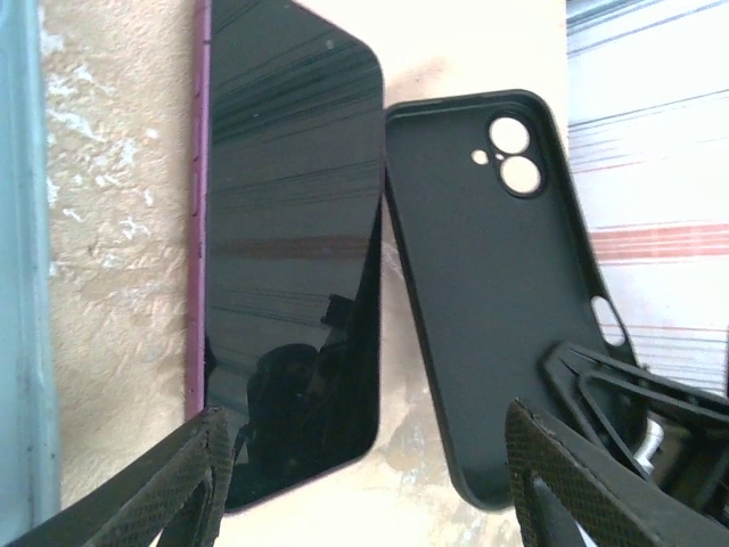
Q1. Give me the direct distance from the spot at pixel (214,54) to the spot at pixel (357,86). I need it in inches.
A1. 2.2 inches

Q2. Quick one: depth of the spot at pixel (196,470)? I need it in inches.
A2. 3.1 inches

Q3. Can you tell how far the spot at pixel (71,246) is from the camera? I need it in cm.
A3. 9.7 centimeters

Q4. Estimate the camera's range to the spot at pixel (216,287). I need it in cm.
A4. 11.6 centimeters

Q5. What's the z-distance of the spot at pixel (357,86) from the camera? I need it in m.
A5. 0.155 meters

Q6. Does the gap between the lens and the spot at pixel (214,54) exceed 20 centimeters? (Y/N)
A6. N

